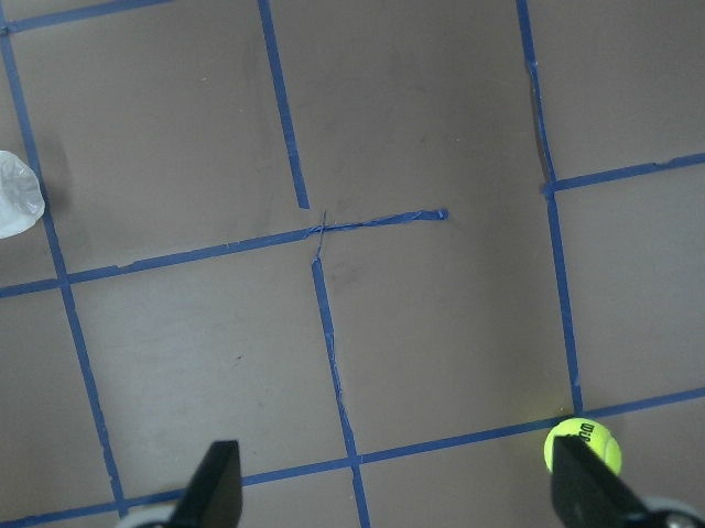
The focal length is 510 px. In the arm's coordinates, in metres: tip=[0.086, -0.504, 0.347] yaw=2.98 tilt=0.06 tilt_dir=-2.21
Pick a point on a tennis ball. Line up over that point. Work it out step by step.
Tennis ball: at (593, 433)
Spot straight below the gripper: (360, 307)
Gap right in the image ~ 0.218 m
Gap up in the image ~ -0.124 m
Image right, in the arm's axes = (cos(yaw), sin(yaw)) = (cos(2.98), sin(2.98)) = (-0.987, 0.161)
Image up, in the arm's axes = (-sin(yaw), cos(yaw)) = (-0.161, -0.987)
Move = gap right * image right + gap up * image up = 0.218 * (-0.987, 0.161) + (-0.124) * (-0.161, -0.987) = (-0.195, 0.157) m
Goal = tip + move = (0.086, -0.504) + (-0.195, 0.157) = (-0.109, -0.347) m
Length of the move = sqrt((-0.195)**2 + 0.157**2) = 0.250 m
Lined up to begin with (within 0.02 m)? 0.250 >= 0.02, so no
